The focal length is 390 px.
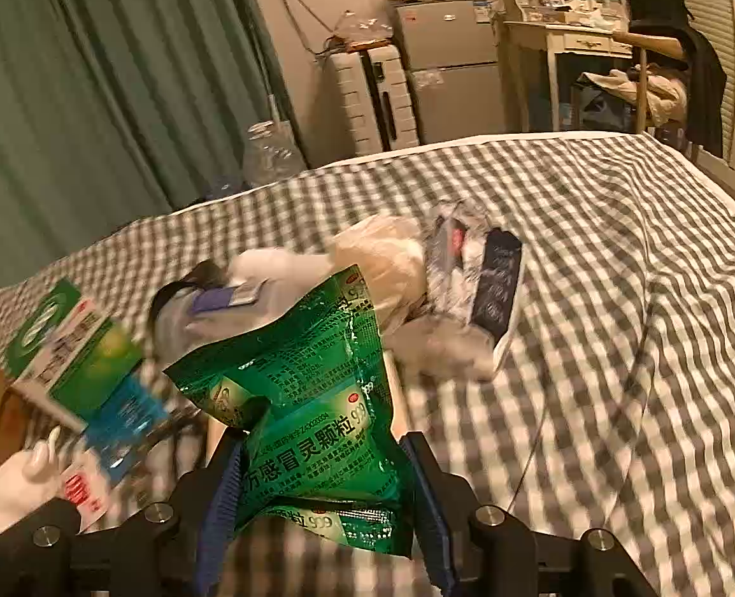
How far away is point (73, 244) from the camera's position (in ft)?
3.869

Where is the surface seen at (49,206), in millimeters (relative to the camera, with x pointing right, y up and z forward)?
(-1131, 375, 1049)

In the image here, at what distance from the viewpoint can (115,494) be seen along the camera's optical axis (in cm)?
19.9

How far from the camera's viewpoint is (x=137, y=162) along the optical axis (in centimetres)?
176.1

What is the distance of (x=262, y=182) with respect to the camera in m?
1.467

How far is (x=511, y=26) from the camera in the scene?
4.719ft

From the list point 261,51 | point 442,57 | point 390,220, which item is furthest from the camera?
point 261,51

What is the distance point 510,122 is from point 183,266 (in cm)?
173.8

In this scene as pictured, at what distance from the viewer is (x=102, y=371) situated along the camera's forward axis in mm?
249

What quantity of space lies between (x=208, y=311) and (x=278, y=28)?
6.092ft

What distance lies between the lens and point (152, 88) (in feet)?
5.207

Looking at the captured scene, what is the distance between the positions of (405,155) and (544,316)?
0.814ft

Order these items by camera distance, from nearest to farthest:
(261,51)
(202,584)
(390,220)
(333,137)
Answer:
(202,584) → (390,220) → (261,51) → (333,137)

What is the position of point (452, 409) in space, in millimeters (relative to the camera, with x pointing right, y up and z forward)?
(48, -61, 210)

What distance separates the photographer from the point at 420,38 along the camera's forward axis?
130.3 centimetres

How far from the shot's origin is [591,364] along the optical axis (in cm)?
21.2

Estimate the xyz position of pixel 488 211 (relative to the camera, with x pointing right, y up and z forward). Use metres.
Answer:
(0.106, 0.077, 0.327)

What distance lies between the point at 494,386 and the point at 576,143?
34.9cm

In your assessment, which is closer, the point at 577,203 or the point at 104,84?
the point at 577,203

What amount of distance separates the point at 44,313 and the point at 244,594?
25.5cm

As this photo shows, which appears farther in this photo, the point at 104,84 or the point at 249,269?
the point at 104,84

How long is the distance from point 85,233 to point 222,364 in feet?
5.530

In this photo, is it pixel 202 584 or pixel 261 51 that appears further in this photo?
pixel 261 51
